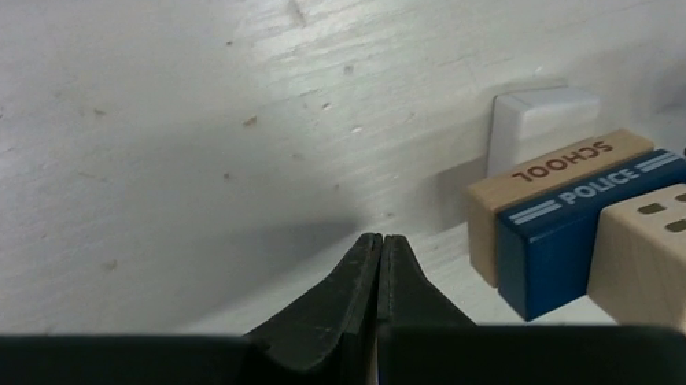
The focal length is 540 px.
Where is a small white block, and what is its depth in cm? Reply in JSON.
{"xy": [543, 118], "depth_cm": 14.9}
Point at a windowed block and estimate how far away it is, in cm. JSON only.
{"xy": [681, 263], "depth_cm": 11.6}
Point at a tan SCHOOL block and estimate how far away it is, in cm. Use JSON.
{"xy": [564, 173], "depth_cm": 14.7}
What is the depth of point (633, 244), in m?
0.127
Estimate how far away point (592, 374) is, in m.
0.032
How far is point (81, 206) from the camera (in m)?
0.122
